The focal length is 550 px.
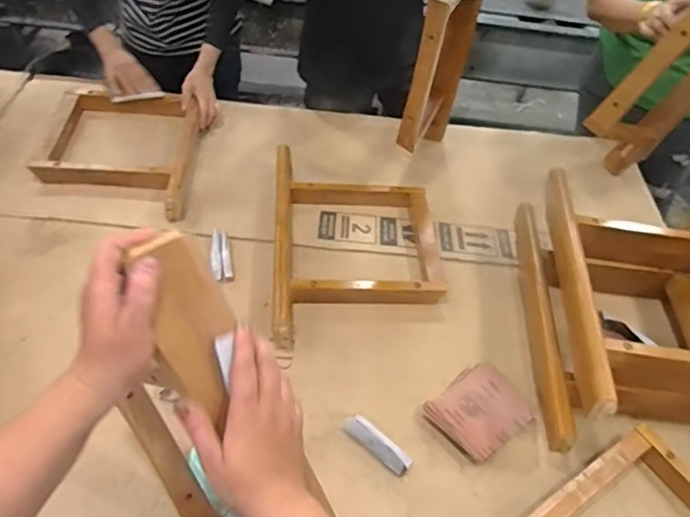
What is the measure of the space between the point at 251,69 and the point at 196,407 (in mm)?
2046

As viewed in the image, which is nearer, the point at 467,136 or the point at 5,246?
the point at 5,246

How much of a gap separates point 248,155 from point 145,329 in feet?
3.058

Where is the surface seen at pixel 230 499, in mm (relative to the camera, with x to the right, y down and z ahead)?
(-87, 184, 422)

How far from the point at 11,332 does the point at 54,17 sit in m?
1.466

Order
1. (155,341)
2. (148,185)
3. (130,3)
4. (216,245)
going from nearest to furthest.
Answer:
(155,341), (216,245), (148,185), (130,3)

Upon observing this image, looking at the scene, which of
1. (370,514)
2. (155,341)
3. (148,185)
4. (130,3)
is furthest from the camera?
(130,3)

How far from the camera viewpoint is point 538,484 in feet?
2.765

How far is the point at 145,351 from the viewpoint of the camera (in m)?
0.436

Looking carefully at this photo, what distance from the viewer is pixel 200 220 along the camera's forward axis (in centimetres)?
115.6

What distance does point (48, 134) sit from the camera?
123.0 cm

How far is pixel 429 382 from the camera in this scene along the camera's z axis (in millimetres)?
936

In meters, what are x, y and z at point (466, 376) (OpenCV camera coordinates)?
(0.208, 0.202, 0.952)

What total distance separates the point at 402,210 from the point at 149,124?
66.7 cm

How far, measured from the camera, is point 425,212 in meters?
1.195

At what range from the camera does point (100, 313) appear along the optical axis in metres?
0.422

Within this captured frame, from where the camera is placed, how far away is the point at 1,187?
3.908ft

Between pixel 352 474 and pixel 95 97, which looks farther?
pixel 95 97

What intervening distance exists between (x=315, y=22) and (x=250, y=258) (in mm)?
609

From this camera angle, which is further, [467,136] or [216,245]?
[467,136]

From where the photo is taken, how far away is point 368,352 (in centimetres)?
97.0

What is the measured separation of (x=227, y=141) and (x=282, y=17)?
2.314ft

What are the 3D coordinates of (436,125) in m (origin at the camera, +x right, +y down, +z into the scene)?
(0.224, -0.324, 1.353)
